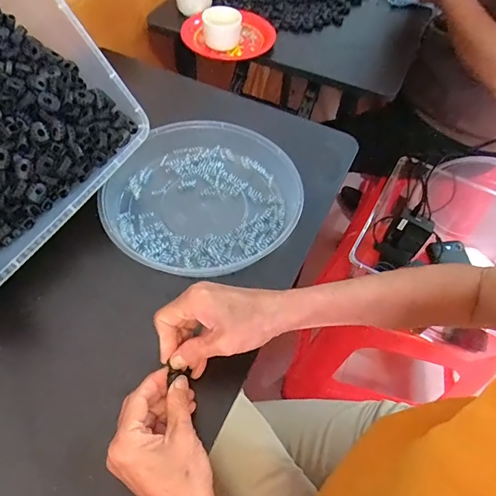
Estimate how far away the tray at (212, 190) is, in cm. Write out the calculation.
Edge pixels: (97, 199), (303, 199)
Real size ≈ 25.2 cm
Size in pixels = 303 - 97 = 206 px
Focal length ≈ 390 px
Distance = focal length × real size / size in pixels = 390 × 25.2 / 206 = 47.7 cm
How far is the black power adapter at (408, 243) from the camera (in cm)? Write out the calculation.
Edge pixels: (421, 215), (385, 269)
Real size ≈ 13.0 cm
Size in pixels = √((421 - 385)² + (269 - 215)²) = 65 px
Distance = focal length × real size / size in pixels = 390 × 13.0 / 65 = 78.0 cm
